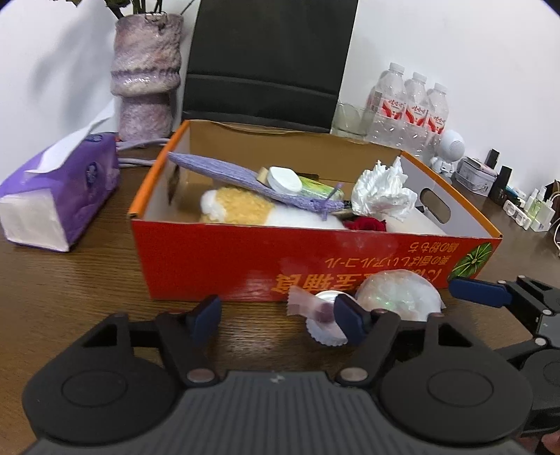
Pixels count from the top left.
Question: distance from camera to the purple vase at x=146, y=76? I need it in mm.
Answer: 333 millimeters.

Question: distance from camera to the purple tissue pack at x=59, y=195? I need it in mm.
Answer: 157 millimeters.

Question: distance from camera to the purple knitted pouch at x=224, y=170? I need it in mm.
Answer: 188 millimeters.

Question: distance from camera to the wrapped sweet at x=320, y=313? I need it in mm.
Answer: 161 millimeters.

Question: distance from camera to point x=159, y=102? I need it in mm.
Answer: 388 millimeters.

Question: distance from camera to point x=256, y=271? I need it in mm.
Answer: 162 millimeters.

